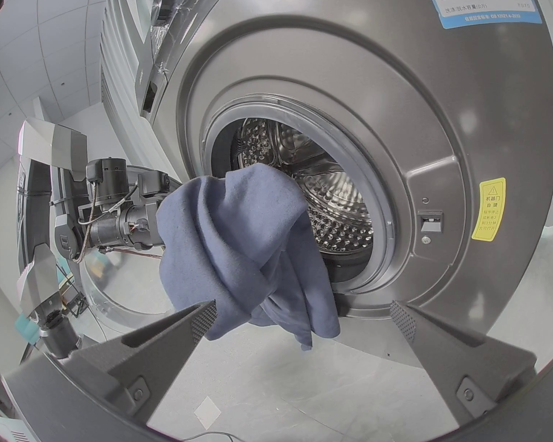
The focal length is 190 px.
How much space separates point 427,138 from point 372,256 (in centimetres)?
14.1

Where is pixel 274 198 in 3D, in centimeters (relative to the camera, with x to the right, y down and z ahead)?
(-0.2, -2.2, 18.2)

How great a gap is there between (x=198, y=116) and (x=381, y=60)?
10.07 inches

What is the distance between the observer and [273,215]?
17.6 centimetres

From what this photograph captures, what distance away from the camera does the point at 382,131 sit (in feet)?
0.376

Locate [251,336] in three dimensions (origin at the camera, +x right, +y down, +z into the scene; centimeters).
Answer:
(-10.3, 43.5, 65.0)

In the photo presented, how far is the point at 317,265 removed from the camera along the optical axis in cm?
22.0

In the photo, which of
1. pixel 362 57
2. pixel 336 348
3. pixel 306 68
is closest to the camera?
pixel 362 57

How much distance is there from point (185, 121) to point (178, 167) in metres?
0.148

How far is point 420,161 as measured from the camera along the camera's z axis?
0.107 metres

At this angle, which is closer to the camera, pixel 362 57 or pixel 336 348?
pixel 362 57

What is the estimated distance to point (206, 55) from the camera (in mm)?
159

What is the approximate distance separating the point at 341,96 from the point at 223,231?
0.151 m

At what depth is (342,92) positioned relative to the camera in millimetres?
115

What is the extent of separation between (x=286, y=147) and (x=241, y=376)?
76.8 cm

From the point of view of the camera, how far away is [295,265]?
22.0cm

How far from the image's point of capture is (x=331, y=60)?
0.102m

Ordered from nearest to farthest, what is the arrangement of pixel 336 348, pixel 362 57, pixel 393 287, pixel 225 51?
1. pixel 362 57
2. pixel 225 51
3. pixel 393 287
4. pixel 336 348

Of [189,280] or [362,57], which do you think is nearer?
[362,57]

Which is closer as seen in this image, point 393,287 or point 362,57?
point 362,57

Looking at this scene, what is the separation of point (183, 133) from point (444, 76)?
0.361m

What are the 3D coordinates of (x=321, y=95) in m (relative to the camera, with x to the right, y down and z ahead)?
(0.034, -0.100, 0.128)

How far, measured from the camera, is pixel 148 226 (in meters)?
0.210
